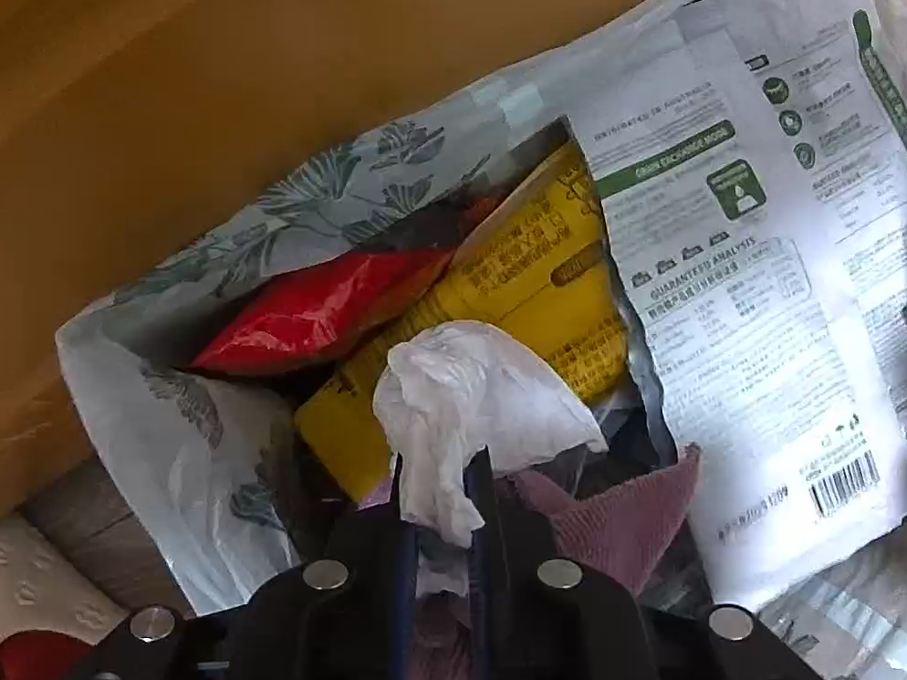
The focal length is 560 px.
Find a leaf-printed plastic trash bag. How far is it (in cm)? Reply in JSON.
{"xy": [128, 371], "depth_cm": 11.6}
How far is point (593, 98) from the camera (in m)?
0.126
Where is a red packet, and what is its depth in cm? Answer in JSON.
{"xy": [310, 307], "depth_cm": 12.2}
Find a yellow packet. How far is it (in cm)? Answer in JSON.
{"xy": [520, 279], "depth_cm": 13.0}
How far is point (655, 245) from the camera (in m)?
0.122
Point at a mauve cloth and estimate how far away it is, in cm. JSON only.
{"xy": [620, 517], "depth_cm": 9.7}
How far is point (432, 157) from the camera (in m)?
0.120
